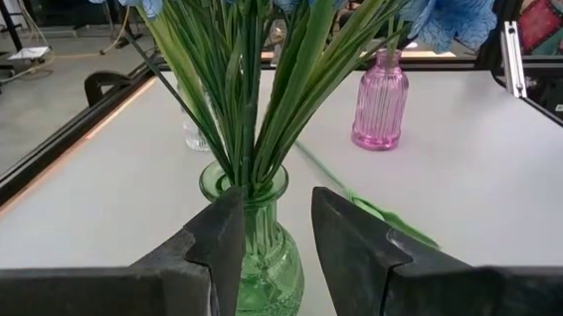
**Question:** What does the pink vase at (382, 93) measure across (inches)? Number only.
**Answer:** 2.3

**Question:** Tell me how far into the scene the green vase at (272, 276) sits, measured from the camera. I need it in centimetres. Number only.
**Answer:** 19.5

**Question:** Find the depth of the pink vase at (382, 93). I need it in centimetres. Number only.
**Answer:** 40.8

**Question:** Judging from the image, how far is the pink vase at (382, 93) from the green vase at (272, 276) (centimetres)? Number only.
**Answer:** 30.2

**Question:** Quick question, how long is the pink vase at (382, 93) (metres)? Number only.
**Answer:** 0.128

